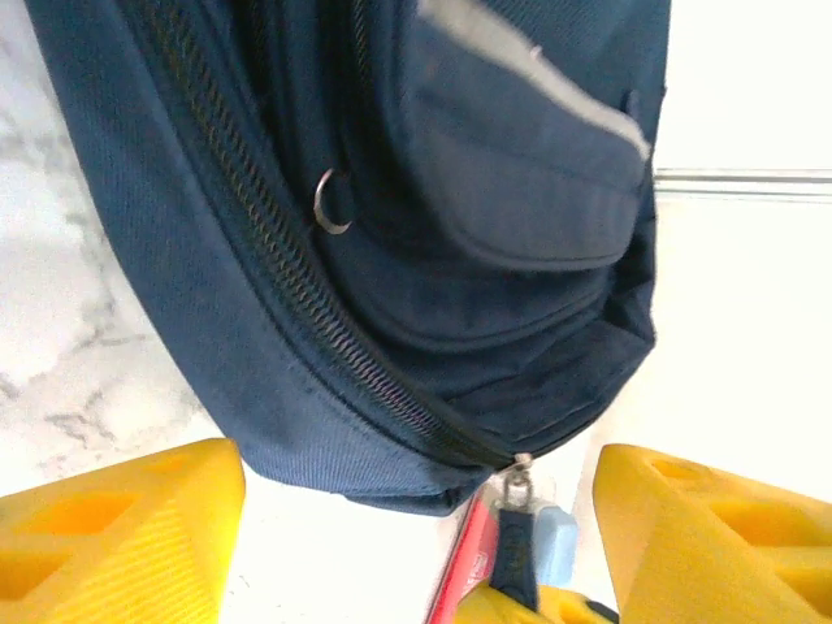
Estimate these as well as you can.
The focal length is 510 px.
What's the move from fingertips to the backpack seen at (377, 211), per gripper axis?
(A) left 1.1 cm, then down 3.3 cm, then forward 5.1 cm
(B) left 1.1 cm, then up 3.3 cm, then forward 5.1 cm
B
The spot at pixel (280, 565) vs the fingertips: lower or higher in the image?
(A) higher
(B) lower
B
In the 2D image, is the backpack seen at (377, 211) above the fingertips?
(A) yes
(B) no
A
